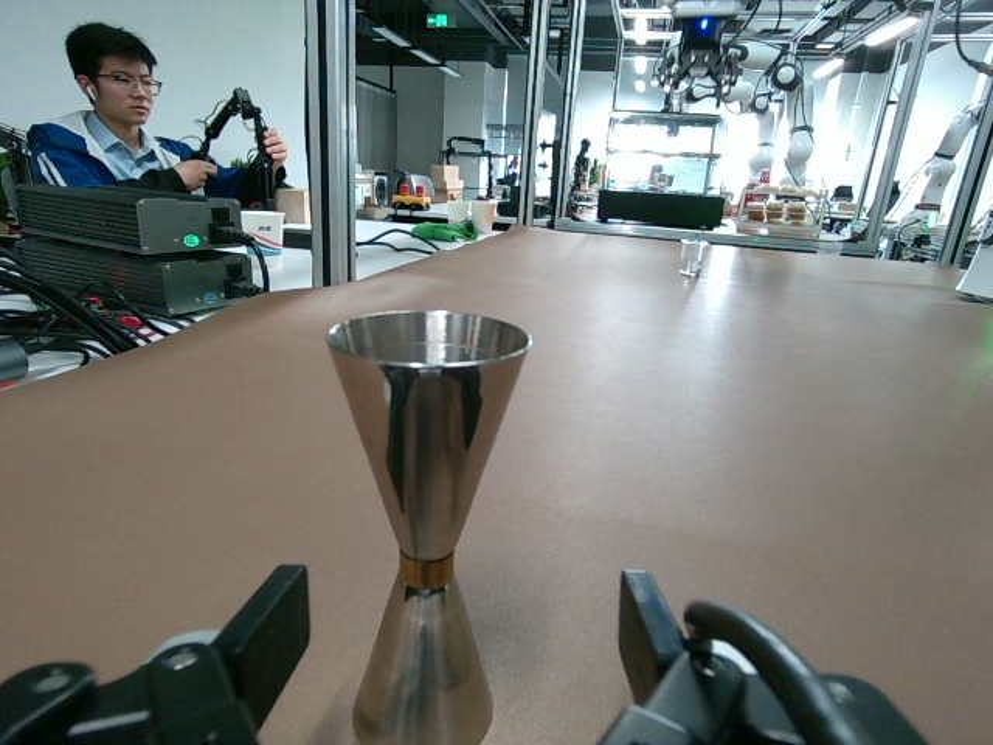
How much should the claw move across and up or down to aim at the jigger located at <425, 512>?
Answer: Shift 1 cm left and 3 cm up.
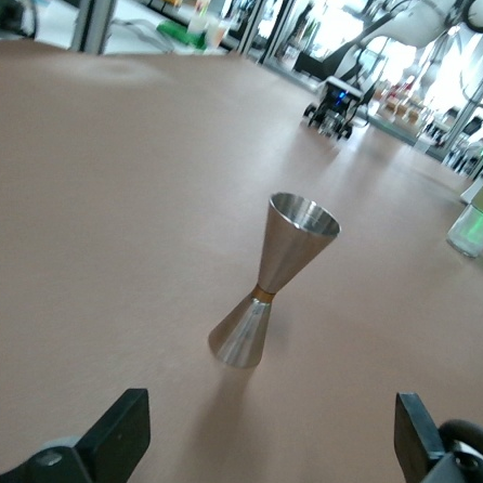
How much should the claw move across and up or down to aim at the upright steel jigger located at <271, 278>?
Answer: Shift 1 cm left and 4 cm up.
